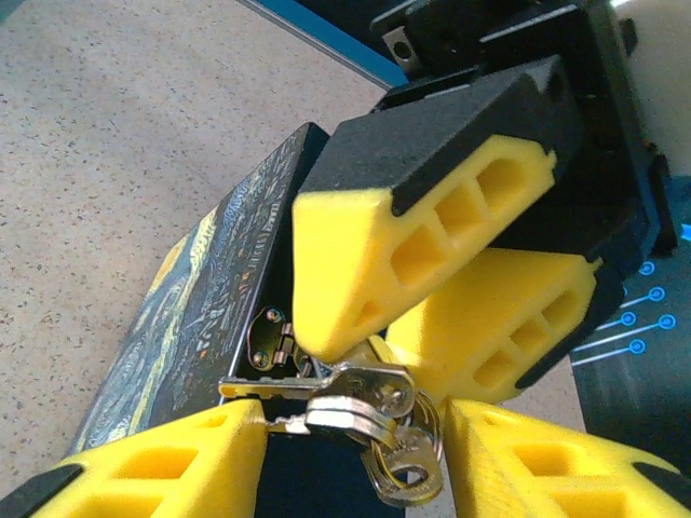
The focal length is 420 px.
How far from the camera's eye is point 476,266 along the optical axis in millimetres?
120

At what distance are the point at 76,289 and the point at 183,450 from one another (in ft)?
0.896

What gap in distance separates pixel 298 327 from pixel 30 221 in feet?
0.965

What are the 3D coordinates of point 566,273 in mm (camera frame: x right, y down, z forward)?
(54, 3, 103)

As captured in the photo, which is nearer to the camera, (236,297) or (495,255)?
(495,255)

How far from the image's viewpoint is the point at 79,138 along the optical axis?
1.120 ft

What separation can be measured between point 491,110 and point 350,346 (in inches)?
2.12

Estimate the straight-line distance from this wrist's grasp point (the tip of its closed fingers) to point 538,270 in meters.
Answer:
0.059

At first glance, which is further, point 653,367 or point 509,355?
point 653,367

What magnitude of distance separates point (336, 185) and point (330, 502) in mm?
106

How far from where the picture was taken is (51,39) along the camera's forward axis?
37.0 cm

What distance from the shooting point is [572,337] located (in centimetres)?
11.2

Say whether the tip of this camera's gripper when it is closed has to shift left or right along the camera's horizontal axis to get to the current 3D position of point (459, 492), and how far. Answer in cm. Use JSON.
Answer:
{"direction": "right", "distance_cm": 2.0}

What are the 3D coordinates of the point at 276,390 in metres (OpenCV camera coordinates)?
(-0.016, 0.029, 0.096)

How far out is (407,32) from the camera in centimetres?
11.7

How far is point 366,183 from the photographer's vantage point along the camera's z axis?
8.5cm

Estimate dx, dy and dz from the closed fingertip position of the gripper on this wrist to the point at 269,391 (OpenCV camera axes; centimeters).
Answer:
(-1.9, -0.5, 0.5)

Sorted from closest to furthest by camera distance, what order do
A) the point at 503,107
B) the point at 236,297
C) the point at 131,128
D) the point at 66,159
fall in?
the point at 503,107 < the point at 236,297 < the point at 66,159 < the point at 131,128

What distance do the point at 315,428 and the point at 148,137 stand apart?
1.219 feet

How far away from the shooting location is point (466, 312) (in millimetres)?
111

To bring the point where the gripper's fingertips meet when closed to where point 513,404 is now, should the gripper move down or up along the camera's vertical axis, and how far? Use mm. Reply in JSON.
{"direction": "down", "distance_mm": 122}

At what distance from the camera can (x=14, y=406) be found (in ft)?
0.807

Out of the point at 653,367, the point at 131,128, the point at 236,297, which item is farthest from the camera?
the point at 653,367

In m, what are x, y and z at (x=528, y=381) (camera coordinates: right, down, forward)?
(0.049, 0.032, 0.113)

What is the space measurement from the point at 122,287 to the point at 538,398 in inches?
17.88

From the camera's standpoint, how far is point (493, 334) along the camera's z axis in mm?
103

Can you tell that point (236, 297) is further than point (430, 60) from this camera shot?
Yes
